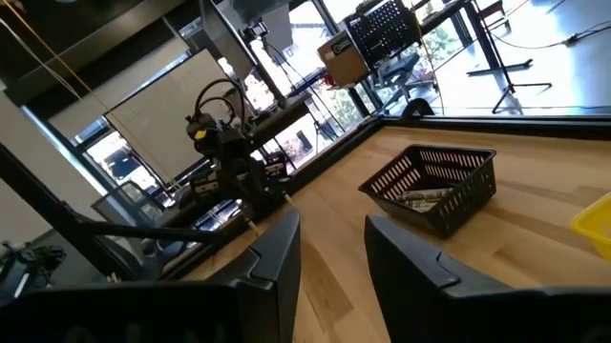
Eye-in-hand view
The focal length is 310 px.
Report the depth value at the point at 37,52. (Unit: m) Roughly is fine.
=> 3.0 m.
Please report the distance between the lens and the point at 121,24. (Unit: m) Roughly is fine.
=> 3.2 m.
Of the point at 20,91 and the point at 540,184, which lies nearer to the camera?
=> The point at 540,184.
